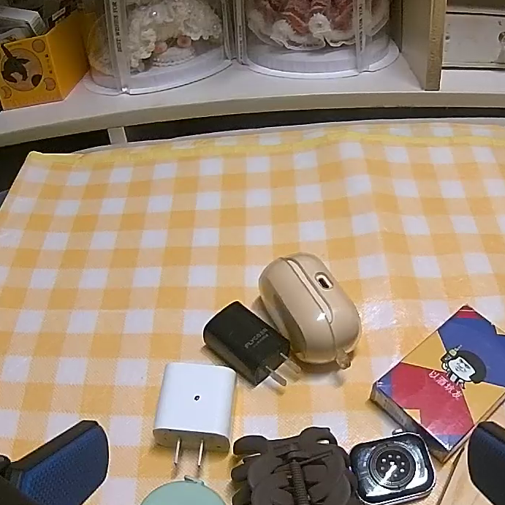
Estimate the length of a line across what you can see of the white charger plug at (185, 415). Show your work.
Actual span ≈ 4.2 cm
Opposite edges: (156, 413), (232, 419)
Apparent span = √((232 − 156)² + (419 − 413)²) = 76 px
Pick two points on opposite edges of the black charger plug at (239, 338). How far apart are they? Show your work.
Actual span ≈ 5.7 cm
Opposite edges: (212, 318), (286, 373)
Apparent span = √((286 − 212)² + (373 − 318)²) = 92 px
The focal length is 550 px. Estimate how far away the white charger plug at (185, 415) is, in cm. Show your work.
Distance = focal length × actual span / apparent span = 550 × 4.2 / 76 = 30.4 cm
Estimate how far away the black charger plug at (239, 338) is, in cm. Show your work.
Distance = focal length × actual span / apparent span = 550 × 5.7 / 92 = 34.1 cm
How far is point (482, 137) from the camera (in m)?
0.465
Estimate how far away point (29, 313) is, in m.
0.353
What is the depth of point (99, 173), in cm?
45.3
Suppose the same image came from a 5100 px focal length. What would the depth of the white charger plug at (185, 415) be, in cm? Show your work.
Distance = focal length × actual span / apparent span = 5100 × 4.2 / 76 = 281.8 cm
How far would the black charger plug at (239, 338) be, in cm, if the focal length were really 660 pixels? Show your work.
Distance = focal length × actual span / apparent span = 660 × 5.7 / 92 = 40.9 cm
